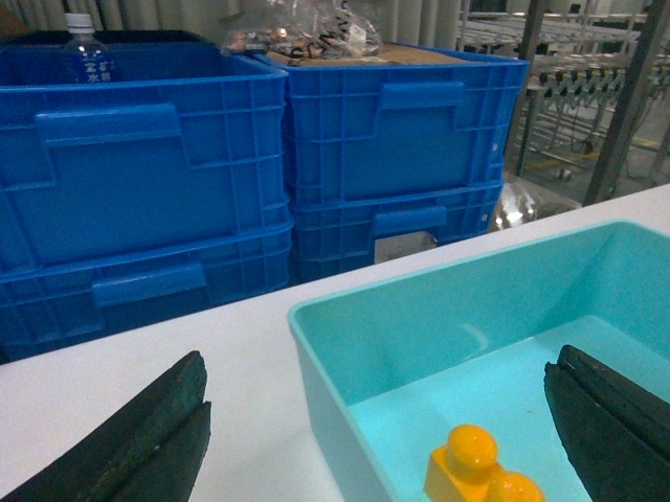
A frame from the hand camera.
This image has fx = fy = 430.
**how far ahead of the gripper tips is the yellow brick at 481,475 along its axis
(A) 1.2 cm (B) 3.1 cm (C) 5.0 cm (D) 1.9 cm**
(C) 5.0 cm

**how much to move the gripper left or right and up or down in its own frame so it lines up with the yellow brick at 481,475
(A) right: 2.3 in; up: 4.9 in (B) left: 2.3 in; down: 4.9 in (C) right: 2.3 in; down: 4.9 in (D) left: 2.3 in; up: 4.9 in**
(C) right: 2.3 in; down: 4.9 in

